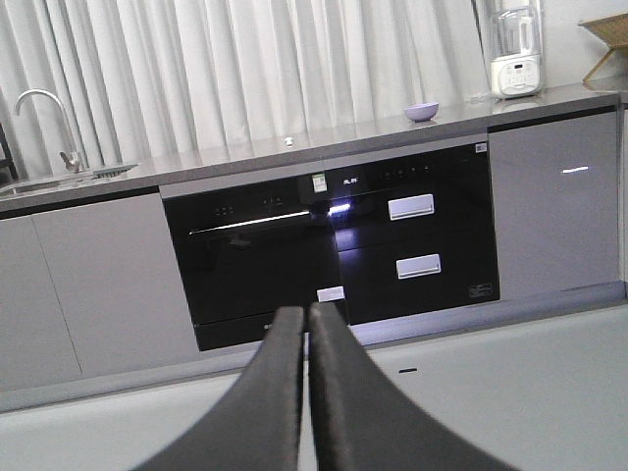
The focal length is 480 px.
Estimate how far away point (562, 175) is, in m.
1.743
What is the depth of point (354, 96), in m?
2.246
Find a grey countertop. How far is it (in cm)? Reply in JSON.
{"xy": [246, 157], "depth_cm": 174.1}
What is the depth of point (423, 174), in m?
1.724
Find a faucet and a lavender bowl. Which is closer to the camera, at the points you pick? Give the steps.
Faucet: at (72, 160), depth ≈ 213.0 cm
Lavender bowl: at (423, 111), depth ≈ 179.5 cm
Comparison: 179.5 < 213.0
Answer: lavender bowl
